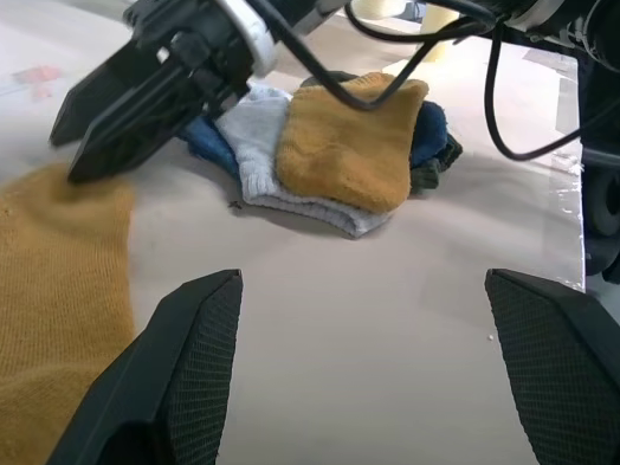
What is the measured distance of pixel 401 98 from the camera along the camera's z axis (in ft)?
0.863

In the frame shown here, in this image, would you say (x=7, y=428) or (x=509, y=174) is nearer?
(x=7, y=428)

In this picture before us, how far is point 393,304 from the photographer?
0.194m

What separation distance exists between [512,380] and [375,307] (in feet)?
0.331

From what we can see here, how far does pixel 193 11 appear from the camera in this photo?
8.16 inches

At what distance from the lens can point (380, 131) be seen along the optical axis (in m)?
0.251

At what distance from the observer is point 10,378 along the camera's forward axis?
0.454 feet

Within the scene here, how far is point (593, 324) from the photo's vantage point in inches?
2.75

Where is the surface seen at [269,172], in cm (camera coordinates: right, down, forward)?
(-2.0, -3.0, 23.1)

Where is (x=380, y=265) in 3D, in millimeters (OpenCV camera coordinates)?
(33, 15, 215)

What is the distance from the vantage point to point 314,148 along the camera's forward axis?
23.7cm

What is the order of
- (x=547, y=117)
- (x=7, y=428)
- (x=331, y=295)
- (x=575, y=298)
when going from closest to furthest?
(x=575, y=298)
(x=7, y=428)
(x=331, y=295)
(x=547, y=117)

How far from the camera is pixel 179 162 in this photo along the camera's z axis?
0.889 feet

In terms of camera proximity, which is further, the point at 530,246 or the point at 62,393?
the point at 530,246

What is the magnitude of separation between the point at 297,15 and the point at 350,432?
0.625 ft

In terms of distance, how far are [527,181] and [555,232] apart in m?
0.057

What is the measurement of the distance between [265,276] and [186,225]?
50mm

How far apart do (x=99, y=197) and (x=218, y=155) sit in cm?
6.5

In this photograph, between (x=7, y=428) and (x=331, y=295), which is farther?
(x=331, y=295)

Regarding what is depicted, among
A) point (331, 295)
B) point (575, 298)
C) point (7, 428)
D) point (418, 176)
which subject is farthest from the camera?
point (418, 176)

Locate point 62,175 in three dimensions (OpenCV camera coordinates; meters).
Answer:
(-0.114, -0.026, 0.217)

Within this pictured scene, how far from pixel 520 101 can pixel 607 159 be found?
0.503 metres

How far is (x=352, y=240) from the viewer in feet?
0.754
